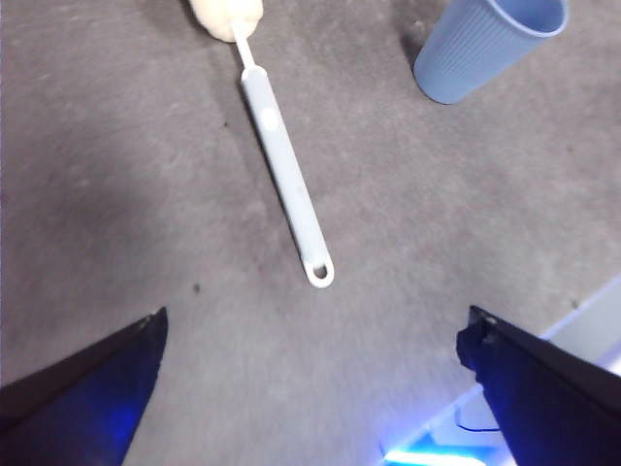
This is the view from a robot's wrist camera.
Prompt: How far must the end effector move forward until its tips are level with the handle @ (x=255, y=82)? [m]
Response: Around 0.221 m forward.

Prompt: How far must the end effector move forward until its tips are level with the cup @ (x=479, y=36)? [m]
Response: Around 0.226 m forward.

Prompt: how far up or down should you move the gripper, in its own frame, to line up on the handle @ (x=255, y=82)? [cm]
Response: The gripper should go 6.3 cm up.

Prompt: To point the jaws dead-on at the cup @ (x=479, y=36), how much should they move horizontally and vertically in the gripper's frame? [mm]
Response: Move 114 mm to the right and 93 mm up.

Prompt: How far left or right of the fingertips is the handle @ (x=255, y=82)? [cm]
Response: 4.5 cm to the left.

